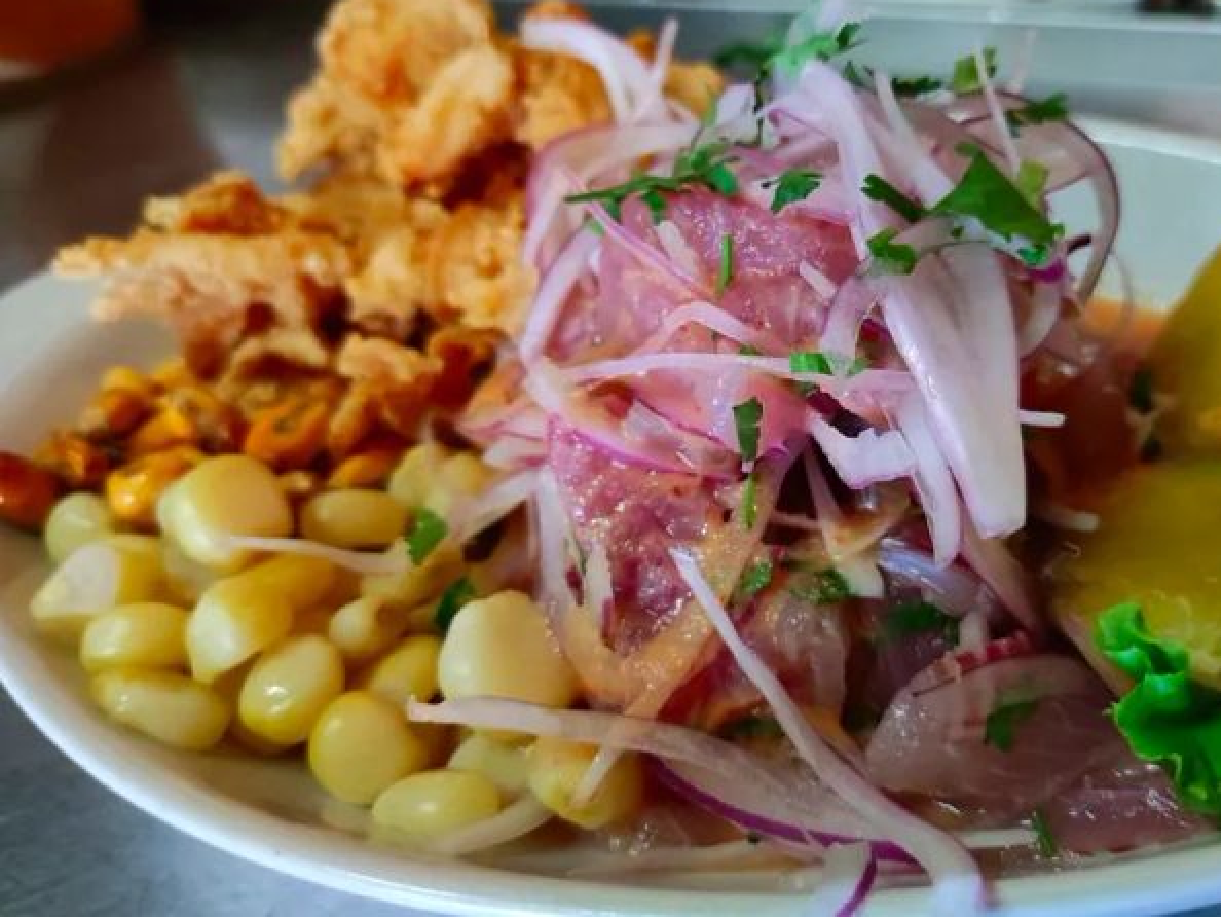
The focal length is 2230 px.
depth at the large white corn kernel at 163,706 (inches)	12.6
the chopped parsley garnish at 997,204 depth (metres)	0.312
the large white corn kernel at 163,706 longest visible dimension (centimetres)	2.0
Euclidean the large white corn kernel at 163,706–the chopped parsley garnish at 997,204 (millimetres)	139
